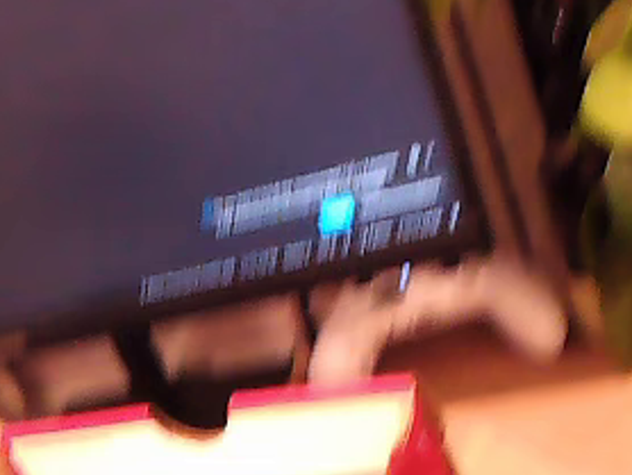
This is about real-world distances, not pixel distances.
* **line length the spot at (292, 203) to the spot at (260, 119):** 0.04 meters.
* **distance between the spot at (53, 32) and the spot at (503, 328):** 0.29 meters.
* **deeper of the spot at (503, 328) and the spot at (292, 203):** The spot at (503, 328).
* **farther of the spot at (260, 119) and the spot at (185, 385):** The spot at (185, 385).
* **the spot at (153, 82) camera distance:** 0.50 meters.
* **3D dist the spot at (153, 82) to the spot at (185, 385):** 0.27 meters.
